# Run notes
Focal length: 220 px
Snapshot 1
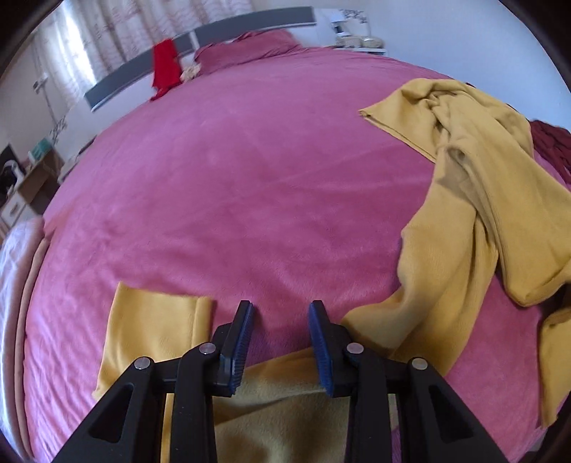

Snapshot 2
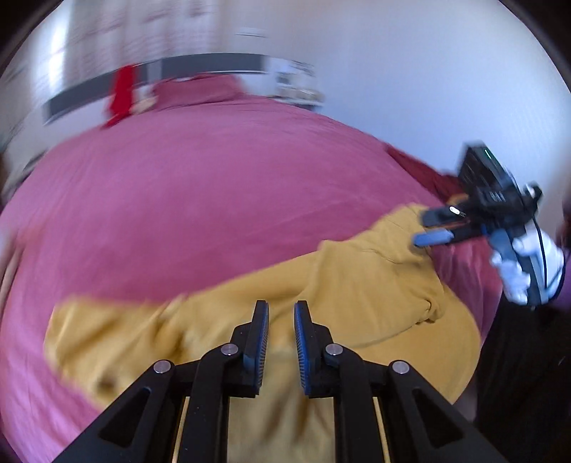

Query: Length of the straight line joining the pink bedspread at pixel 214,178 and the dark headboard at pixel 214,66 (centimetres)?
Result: I'd say 161.8 centimeters.
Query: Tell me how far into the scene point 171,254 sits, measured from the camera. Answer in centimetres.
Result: Its depth is about 24.1 centimeters.
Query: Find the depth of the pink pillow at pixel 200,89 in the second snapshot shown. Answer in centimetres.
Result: Roughly 114.2 centimeters.
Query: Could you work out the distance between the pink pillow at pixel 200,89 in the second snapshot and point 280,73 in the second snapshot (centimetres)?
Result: ~83.0 centimeters
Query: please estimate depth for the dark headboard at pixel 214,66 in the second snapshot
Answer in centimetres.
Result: Close to 123.5 centimeters.
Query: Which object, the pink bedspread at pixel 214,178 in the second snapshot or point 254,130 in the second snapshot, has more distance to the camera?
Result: Point 254,130 in the second snapshot is the farther one.
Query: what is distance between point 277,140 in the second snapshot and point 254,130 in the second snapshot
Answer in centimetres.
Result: Straight line: 10.8 centimeters.
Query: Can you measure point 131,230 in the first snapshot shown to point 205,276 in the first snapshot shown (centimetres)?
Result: I get 11.7 centimeters.
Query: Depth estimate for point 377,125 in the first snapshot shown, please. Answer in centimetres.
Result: 20.6 centimeters.
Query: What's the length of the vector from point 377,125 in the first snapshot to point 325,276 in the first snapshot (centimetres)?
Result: I get 19.3 centimeters.
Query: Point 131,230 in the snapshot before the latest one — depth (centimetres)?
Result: 18.4 centimeters.
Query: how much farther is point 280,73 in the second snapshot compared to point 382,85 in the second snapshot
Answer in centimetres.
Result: 22.3 centimeters.
